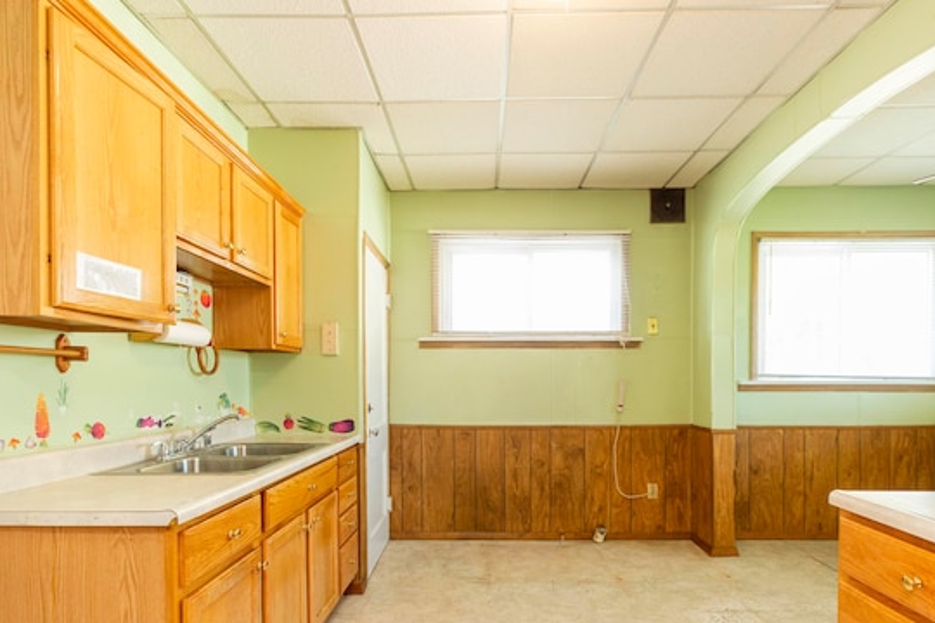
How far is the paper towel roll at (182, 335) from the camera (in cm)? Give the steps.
Edge pixels: (154, 337), (210, 343)
Physical span ~ 21.8 cm
Span in the image = sqrt((210 - 154)**2 + (343 - 337)**2) = 56 px
Focal length ~ 520 px
Distance = focal length * physical span / span in the image = 520 * 21.8 / 56 = 202.4 cm
